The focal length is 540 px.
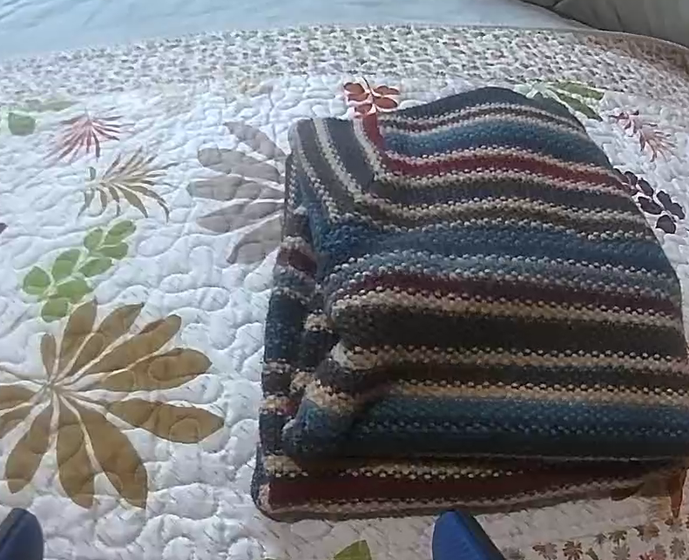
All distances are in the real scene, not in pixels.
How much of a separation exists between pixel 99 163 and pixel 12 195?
3.22 inches

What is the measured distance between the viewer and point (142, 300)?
327mm

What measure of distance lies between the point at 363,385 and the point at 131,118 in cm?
38.9

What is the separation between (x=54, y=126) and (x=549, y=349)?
481mm

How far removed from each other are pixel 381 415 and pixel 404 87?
1.332 ft

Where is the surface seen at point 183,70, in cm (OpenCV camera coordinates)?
(-17.2, -24.6, 56.1)

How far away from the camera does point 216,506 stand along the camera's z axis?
248 millimetres

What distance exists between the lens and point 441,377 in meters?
0.247

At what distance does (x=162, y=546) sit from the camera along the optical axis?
23.1 cm

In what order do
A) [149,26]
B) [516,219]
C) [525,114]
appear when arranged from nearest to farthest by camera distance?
[516,219] < [525,114] < [149,26]

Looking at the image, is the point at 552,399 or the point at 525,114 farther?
the point at 525,114

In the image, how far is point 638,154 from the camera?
0.496 metres

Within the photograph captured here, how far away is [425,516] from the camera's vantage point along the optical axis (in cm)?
25.7

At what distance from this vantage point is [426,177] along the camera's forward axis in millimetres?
310

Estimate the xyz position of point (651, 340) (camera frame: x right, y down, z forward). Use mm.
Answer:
(167, 25, 253)

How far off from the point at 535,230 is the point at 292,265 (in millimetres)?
133

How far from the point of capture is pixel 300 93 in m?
0.520

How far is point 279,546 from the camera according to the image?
24.1 cm

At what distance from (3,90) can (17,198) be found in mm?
262

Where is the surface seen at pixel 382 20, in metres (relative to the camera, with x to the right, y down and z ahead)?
(0.067, -0.361, 0.685)

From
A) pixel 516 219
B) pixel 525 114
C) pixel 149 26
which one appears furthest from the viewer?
pixel 149 26

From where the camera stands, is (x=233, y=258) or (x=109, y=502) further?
(x=233, y=258)
